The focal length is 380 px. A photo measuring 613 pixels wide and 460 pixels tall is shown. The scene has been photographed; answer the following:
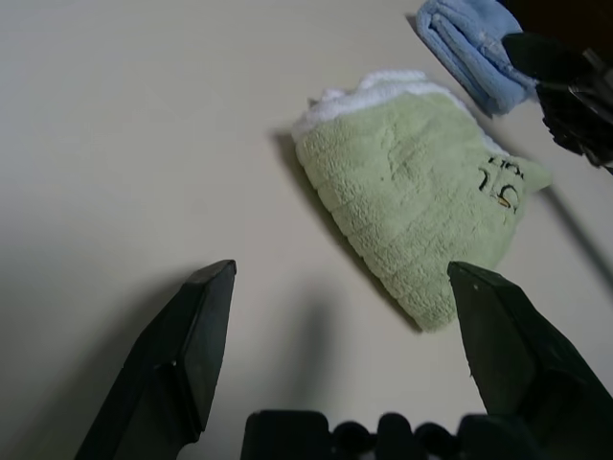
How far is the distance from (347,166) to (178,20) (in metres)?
0.125

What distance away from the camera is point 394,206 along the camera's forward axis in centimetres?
18.5

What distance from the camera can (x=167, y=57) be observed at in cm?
18.7

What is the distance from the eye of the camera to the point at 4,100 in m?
0.133

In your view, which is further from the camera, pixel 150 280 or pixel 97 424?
pixel 150 280

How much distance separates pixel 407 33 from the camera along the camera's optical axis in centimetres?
40.2

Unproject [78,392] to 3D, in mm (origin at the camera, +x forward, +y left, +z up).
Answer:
(106, 65, -45)

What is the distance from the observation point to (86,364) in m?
0.111

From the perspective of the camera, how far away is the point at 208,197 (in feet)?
0.521

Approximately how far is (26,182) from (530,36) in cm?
36.3

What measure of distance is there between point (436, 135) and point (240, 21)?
142mm

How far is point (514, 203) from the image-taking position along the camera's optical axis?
0.726 ft

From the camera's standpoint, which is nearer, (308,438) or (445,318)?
(308,438)

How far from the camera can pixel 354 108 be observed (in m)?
0.197

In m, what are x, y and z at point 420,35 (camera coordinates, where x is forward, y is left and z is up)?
(0.418, -0.125, 0.222)

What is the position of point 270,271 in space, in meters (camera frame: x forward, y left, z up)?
(0.159, 0.015, -0.016)

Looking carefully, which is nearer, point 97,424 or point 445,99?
point 97,424

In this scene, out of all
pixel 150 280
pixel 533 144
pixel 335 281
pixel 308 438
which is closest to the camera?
pixel 308 438

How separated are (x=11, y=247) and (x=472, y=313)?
0.137 meters

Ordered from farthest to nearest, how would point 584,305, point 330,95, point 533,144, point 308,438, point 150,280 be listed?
1. point 533,144
2. point 584,305
3. point 330,95
4. point 150,280
5. point 308,438

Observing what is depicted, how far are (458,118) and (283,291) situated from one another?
0.175 metres

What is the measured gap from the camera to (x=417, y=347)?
192 mm

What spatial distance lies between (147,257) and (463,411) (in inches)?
6.58
